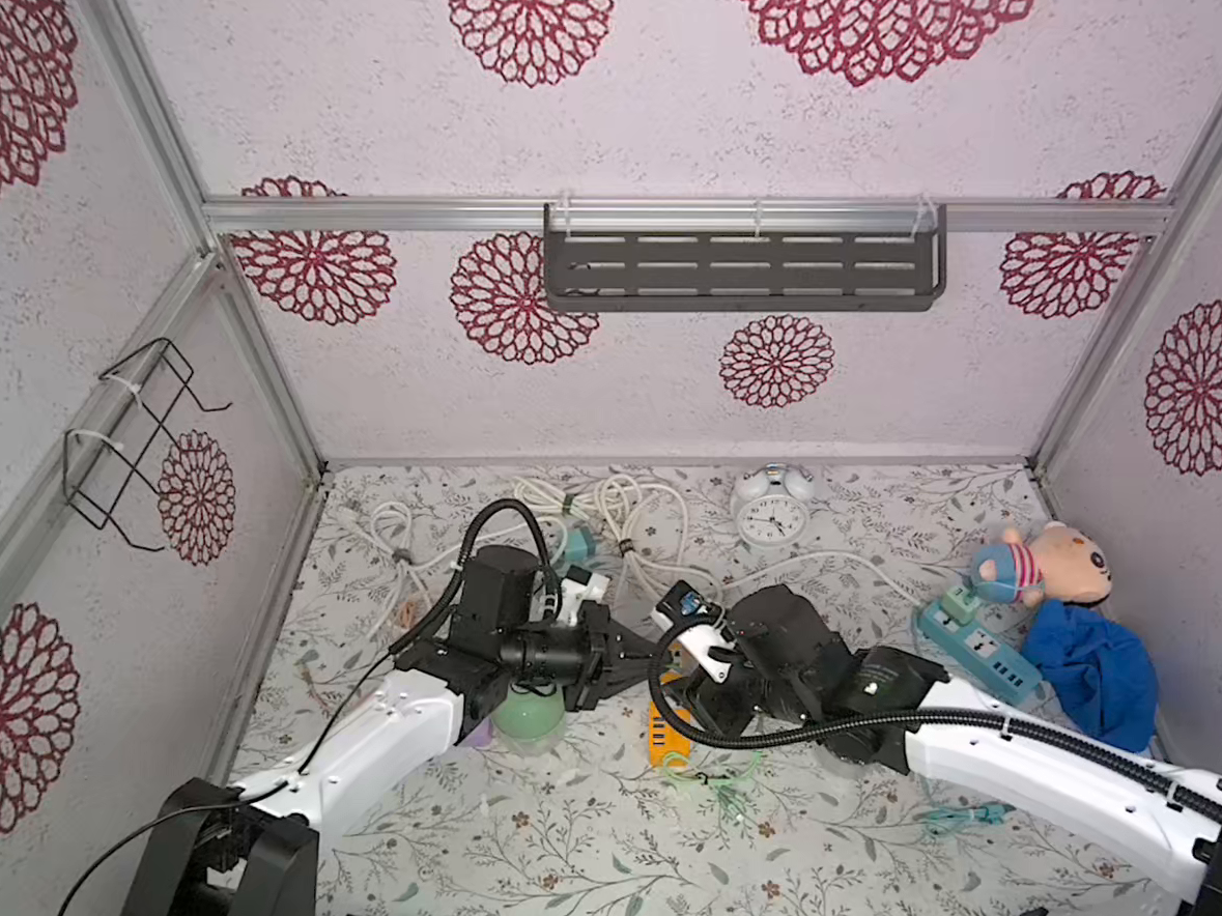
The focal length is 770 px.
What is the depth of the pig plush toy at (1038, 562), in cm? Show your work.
Edges: (969, 562), (1108, 562)
True span ≈ 17.5 cm
Span in pixels = 1108 - 969 = 139 px
Distance = focal length × true span / span in pixels = 770 × 17.5 / 139 = 96.9 cm
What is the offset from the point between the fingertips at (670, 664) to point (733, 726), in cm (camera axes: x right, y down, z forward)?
5.6, 4.5, -7.5
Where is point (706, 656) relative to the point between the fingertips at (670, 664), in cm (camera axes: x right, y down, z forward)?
2.9, -2.4, -10.1
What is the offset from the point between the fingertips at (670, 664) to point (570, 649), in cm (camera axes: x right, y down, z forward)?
-9.5, -2.4, -5.7
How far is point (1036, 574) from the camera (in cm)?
101.9
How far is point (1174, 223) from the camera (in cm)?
94.3
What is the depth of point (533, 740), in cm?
89.7
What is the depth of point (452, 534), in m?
1.16
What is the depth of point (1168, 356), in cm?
100.1
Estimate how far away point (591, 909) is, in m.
0.82
